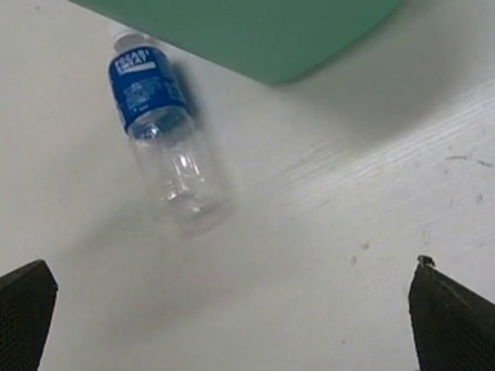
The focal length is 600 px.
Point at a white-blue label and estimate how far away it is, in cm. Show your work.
Location: (143, 77)
Edges: (113, 95), (174, 73)
Apparent size = sqrt((174 - 113)^2 + (95 - 73)^2) = 65 px
Real size ≈ 6.1 cm
Depth = focal length * real size / apparent size = 600 * 6.1 / 65 = 56.3 cm
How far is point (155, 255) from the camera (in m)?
0.605
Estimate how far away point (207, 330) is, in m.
0.569
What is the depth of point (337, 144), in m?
0.522
